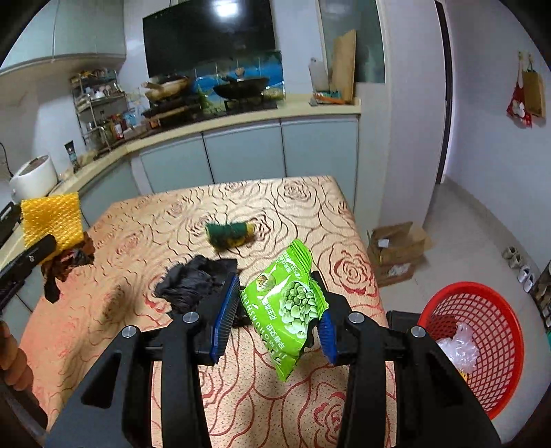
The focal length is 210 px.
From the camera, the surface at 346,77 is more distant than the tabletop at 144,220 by 37.5 cm.
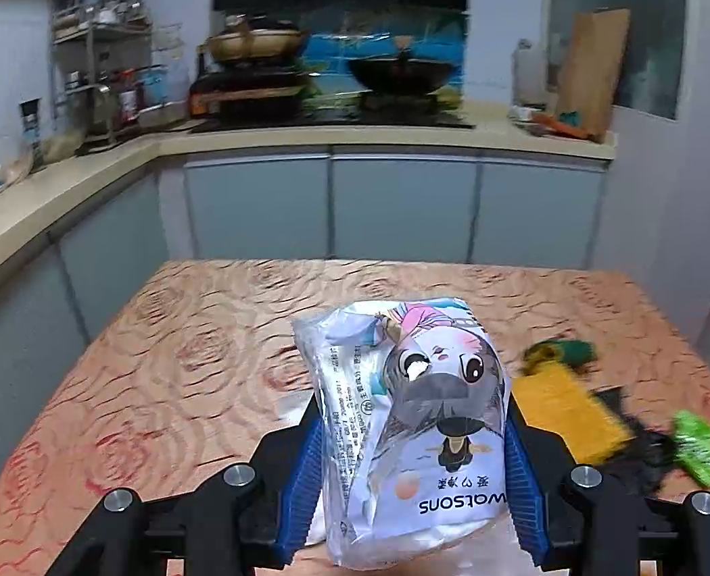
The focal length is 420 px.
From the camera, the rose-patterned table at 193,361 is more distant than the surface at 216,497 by 29.8 cm.
